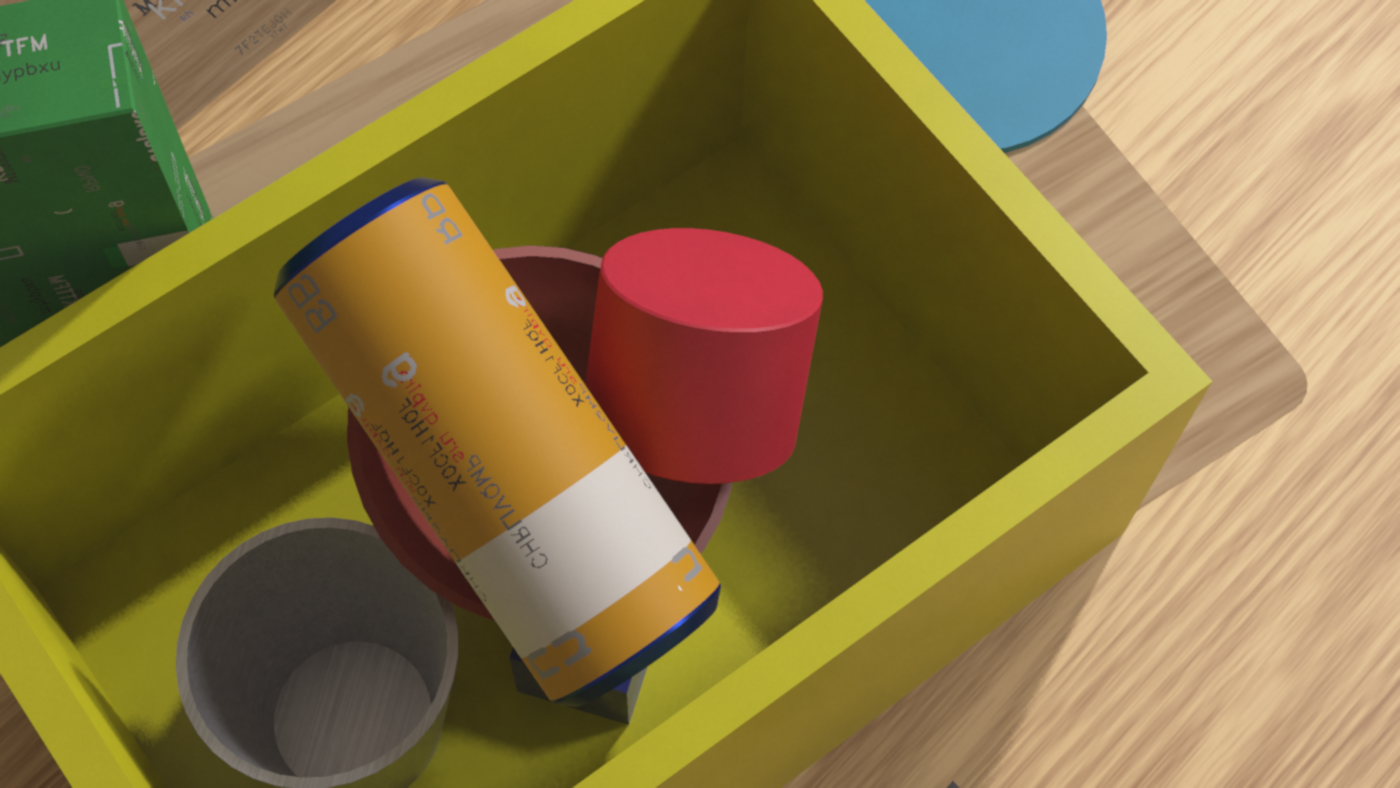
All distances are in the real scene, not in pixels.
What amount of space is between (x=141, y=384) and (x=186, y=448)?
52 millimetres

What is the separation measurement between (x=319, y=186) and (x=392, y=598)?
4.83 inches

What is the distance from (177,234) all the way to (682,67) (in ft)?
0.555

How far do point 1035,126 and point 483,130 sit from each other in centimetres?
21.6

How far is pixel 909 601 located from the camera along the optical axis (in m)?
0.540

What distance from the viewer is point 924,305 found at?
67.4 cm

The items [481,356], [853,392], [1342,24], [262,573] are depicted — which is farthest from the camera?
[1342,24]

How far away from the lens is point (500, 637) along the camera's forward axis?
0.655 meters

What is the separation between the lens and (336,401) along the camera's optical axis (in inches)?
27.03

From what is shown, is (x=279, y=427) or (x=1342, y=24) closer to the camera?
(x=279, y=427)

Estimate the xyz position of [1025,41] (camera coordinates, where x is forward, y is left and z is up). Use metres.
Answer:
(0.745, -0.115, 0.125)

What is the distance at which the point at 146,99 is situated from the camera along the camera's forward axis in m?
0.551

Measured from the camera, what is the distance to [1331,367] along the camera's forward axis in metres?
0.701

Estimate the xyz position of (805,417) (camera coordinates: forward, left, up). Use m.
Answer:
(0.687, -0.034, -0.008)

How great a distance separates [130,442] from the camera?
624 millimetres

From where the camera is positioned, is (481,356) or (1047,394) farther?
(1047,394)

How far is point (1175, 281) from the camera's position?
712 millimetres
